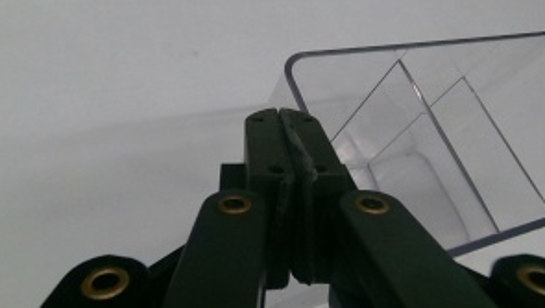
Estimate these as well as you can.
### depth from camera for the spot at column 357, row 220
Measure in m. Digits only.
0.072

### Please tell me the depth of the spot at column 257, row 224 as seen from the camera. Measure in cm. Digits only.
7.1

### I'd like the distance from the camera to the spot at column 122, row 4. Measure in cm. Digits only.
22.9

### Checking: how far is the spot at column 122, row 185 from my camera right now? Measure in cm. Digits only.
18.1

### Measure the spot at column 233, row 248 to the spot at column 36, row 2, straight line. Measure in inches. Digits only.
8.6

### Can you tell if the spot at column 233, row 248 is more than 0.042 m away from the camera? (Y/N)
Y

